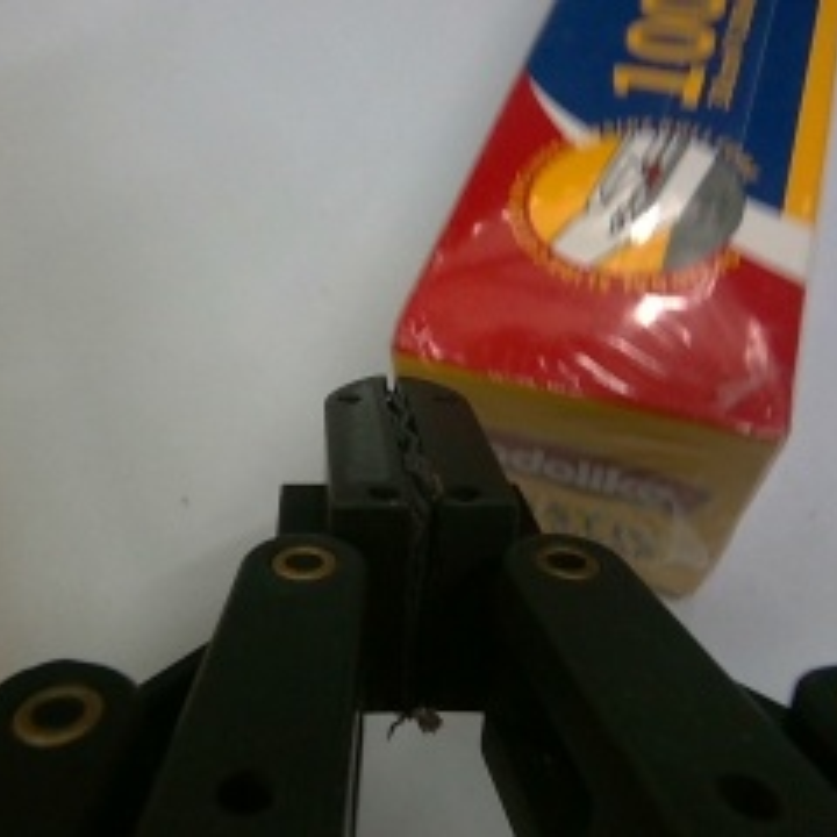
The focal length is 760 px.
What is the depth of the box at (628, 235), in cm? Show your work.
True size ≈ 5.3 cm
Opposite edges: (480, 162), (799, 319)
Size in pixels = √((799 − 480)² + (319 − 162)²) = 356 px
Distance = focal length × true size / size in pixels = 760 × 5.3 / 356 = 11.3 cm
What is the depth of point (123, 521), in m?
0.16
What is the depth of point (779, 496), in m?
0.14
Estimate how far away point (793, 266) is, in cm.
10.4
